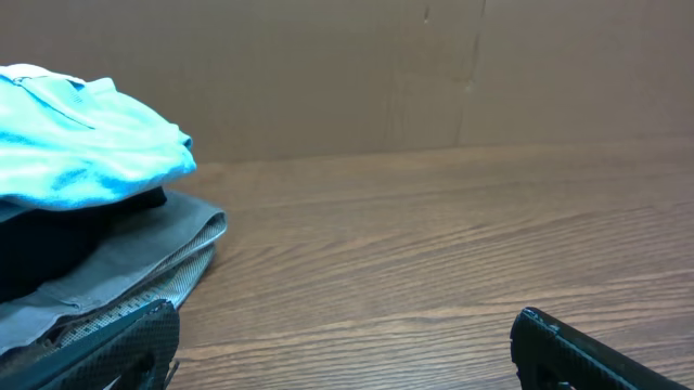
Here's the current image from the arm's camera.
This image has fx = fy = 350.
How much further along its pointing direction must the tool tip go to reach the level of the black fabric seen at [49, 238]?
11.5 centimetres
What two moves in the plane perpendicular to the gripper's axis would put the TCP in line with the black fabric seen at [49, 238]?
left 18.9 centimetres, down 5.0 centimetres
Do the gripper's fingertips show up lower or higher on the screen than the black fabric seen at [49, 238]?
lower
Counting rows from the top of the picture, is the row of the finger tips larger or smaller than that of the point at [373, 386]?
smaller
